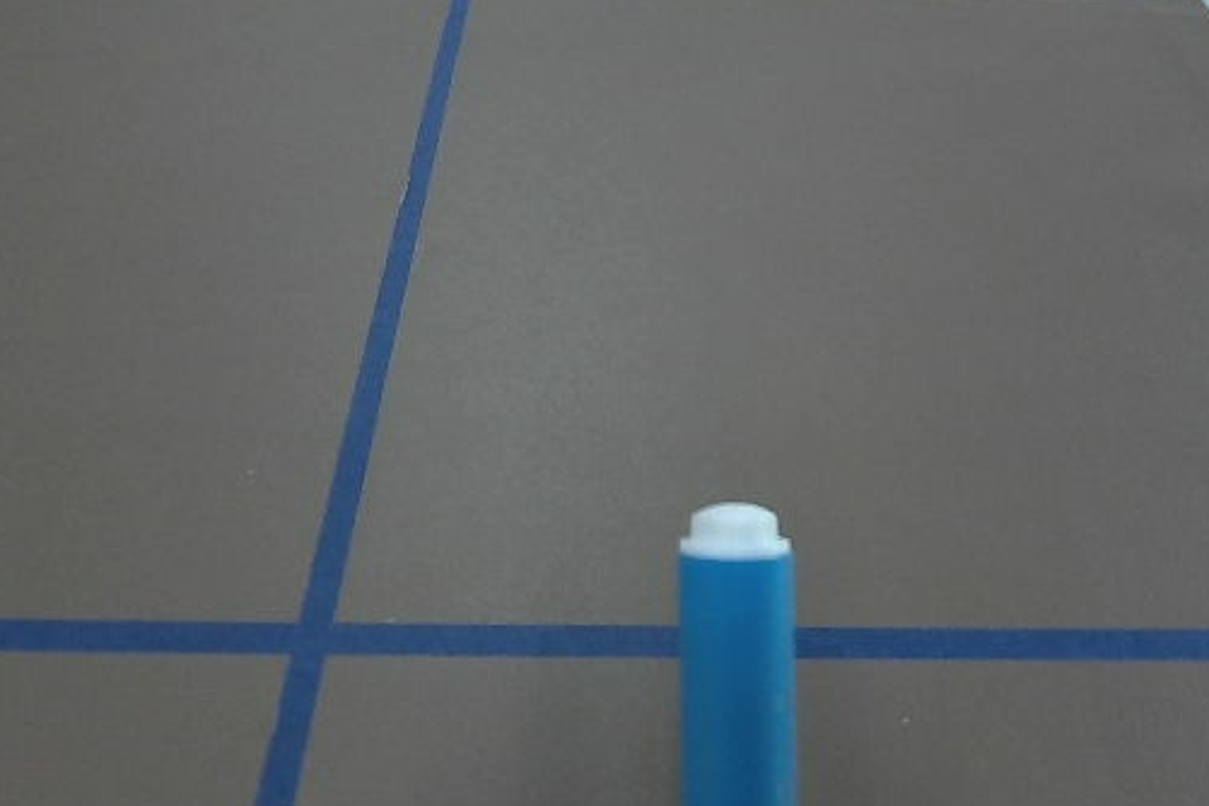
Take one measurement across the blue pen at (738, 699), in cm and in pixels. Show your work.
Actual span ≈ 2.3 cm
Edge pixels: (684, 700), (792, 699)
Apparent span = sqrt((792 - 684)^2 + (700 - 699)^2) = 108 px
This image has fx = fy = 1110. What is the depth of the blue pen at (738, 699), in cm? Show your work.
Distance from the camera = focal length * actual span / apparent span = 1110 * 2.3 / 108 = 23.6 cm
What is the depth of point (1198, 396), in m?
0.40
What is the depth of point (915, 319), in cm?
42.5
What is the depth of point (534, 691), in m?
0.31
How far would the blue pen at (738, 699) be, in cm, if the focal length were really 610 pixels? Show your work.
Distance from the camera = focal length * actual span / apparent span = 610 * 2.3 / 108 = 13.0 cm
